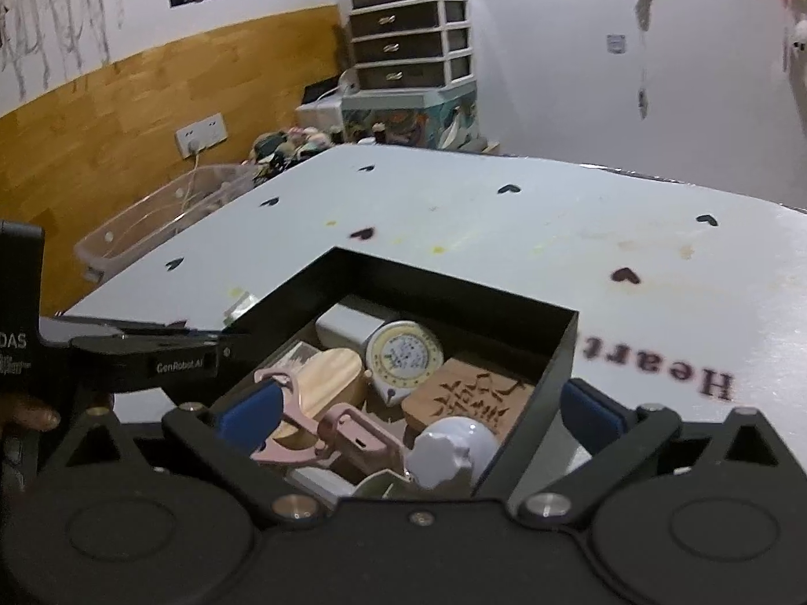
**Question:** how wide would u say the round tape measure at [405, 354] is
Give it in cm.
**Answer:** 5.2 cm

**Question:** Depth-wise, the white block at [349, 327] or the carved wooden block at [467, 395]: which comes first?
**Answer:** The carved wooden block

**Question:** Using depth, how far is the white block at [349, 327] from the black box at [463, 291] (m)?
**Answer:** 0.091 m

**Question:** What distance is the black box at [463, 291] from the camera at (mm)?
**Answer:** 279 mm

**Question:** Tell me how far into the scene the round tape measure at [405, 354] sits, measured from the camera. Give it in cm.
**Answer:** 28.4 cm

